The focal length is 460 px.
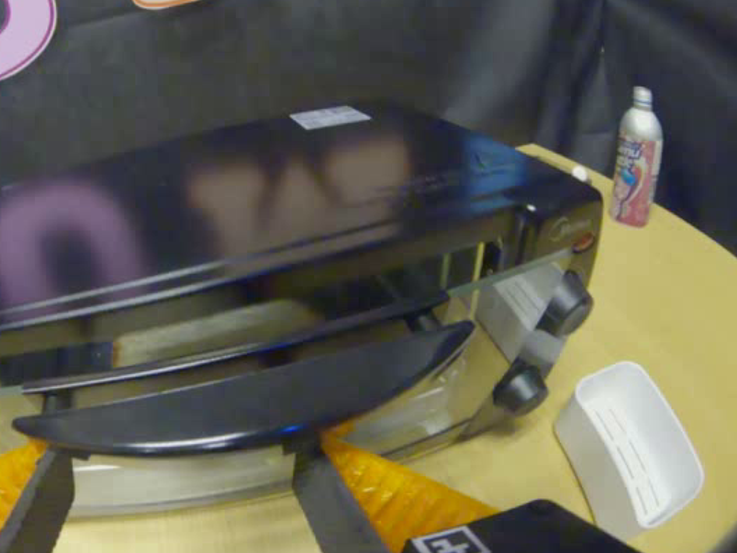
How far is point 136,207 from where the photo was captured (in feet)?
0.649

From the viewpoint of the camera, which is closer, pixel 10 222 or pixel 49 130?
pixel 10 222

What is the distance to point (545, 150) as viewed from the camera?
84.0 centimetres

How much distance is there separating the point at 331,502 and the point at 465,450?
0.664 ft

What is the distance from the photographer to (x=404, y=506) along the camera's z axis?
0.103 m

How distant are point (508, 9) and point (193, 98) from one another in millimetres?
595

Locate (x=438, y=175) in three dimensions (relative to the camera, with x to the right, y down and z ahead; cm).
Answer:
(3.6, -5.3, 21.3)

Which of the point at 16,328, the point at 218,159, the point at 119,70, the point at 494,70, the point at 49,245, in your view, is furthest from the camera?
the point at 494,70

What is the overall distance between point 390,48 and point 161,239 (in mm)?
599

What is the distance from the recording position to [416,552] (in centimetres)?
7.7

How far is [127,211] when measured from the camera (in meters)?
0.193

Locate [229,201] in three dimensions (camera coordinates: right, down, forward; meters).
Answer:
(-0.061, -0.039, 0.196)

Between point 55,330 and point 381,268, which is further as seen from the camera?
point 381,268

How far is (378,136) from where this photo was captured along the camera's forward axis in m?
0.271

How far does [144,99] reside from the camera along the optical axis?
1.643 ft

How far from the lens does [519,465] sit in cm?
26.9

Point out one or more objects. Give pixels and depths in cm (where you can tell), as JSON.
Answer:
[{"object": "door handle", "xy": [250, 404]}, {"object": "white tray", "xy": [630, 444]}, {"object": "small bottle", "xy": [635, 158]}, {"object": "toaster oven", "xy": [250, 242], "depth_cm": 16.4}, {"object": "oven door", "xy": [126, 374]}]

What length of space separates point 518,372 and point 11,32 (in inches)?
25.71
